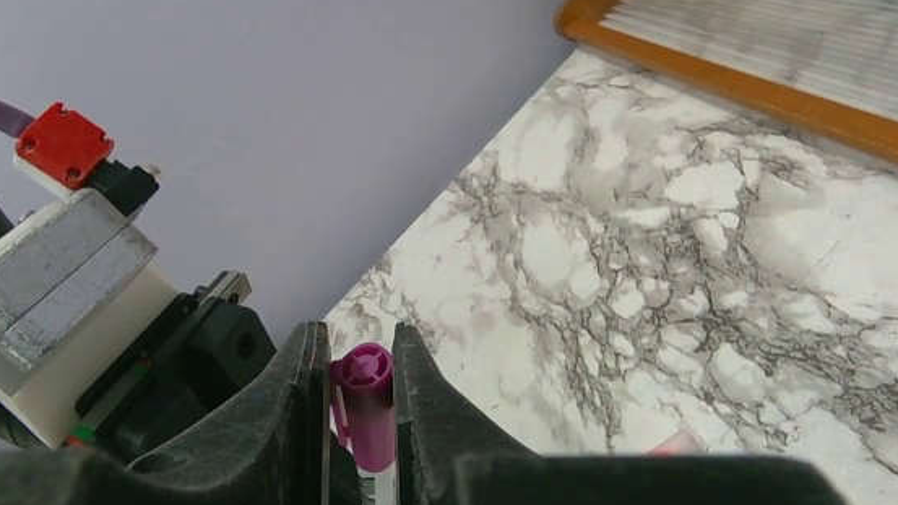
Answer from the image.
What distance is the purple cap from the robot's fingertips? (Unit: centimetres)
1.5 centimetres
